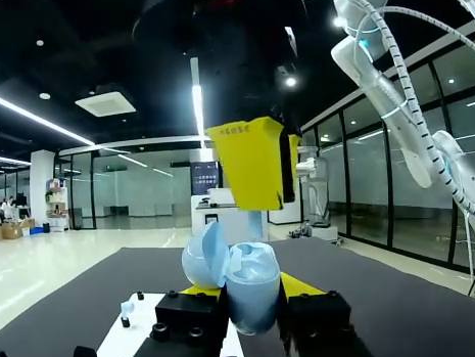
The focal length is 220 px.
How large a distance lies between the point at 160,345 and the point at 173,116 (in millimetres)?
4618

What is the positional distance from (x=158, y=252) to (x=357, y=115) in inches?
124.52

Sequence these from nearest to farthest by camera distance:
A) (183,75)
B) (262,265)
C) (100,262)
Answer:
1. (262,265)
2. (100,262)
3. (183,75)

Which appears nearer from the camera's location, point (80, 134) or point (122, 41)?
point (122, 41)

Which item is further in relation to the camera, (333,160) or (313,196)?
(333,160)

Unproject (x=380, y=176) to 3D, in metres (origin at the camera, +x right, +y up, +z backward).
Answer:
(1.793, 0.055, -2.286)

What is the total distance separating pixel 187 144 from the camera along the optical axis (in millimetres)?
4742

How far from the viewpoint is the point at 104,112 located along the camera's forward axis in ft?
11.08

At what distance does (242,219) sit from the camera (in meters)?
2.22

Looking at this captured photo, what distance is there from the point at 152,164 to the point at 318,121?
3698 mm

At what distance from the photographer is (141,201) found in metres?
4.64

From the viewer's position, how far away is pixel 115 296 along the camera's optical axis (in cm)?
28.7

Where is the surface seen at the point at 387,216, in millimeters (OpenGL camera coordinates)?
(1803, -437, -2130)

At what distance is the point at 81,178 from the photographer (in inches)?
189.03

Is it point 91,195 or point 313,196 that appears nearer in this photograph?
point 313,196

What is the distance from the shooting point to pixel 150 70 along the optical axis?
2.69 meters

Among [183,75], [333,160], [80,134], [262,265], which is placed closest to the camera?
[262,265]

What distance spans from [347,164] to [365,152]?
0.45m

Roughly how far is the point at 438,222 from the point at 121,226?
5772mm

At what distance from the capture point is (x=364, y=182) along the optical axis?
2611mm

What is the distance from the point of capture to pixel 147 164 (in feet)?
15.64

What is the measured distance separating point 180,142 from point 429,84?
466.9cm

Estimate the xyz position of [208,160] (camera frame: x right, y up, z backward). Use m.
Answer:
(-0.579, 0.372, -4.313)
